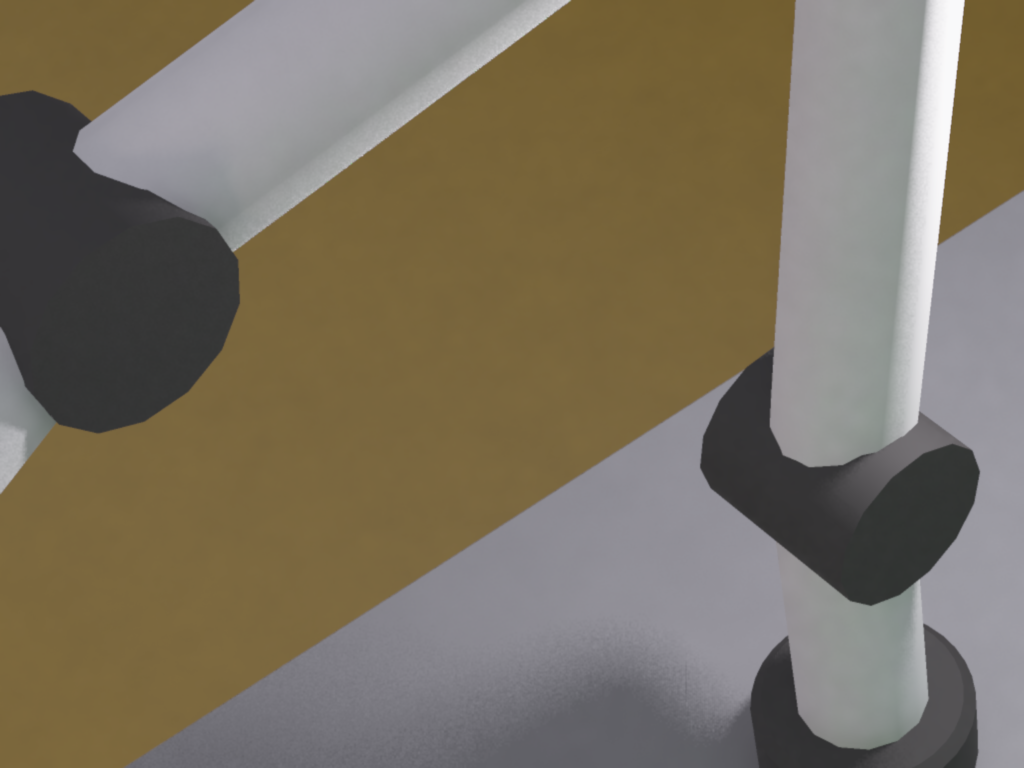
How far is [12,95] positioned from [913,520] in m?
0.316

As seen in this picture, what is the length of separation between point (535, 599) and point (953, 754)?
181 mm

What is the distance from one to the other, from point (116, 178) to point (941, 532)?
0.322 metres

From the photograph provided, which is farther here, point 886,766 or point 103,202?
point 886,766

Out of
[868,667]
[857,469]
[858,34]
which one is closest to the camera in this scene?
[858,34]

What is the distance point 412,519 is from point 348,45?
4.790 ft

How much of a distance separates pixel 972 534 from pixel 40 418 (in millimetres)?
478

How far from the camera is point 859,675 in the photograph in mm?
920

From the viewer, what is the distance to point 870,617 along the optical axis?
2.948 feet

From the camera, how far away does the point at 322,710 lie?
3.411 ft

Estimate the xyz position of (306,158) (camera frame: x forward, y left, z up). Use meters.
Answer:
(0.668, 0.048, 0.053)

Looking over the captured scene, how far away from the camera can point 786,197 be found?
31.47 inches

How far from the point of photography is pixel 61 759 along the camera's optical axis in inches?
79.30

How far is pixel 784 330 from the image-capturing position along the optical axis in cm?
82.8

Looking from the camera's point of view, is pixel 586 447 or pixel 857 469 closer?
pixel 857 469

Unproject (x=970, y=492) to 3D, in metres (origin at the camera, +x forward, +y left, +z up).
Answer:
(0.872, -0.140, -0.033)

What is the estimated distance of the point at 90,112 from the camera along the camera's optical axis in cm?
246.1

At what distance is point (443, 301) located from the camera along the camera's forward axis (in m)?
2.250

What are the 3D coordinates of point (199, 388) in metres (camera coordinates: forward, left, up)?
(2.228, 0.244, -0.004)

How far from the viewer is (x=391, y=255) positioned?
7.521 feet

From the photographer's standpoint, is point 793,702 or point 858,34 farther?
point 793,702

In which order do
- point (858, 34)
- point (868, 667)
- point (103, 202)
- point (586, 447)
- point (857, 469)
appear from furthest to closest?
point (586, 447), point (868, 667), point (857, 469), point (858, 34), point (103, 202)

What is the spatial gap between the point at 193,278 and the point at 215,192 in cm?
2.1
